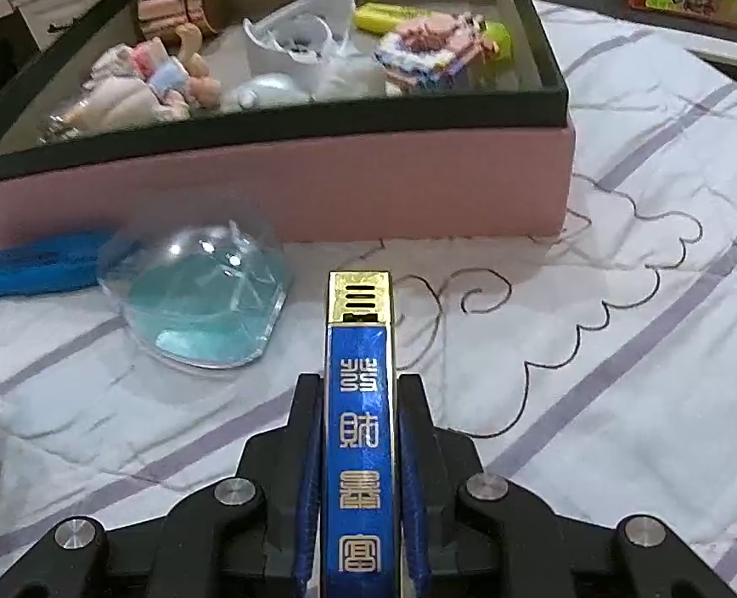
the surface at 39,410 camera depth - 16 cm
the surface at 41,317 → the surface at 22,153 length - 7 cm
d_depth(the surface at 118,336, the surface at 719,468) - 6 cm
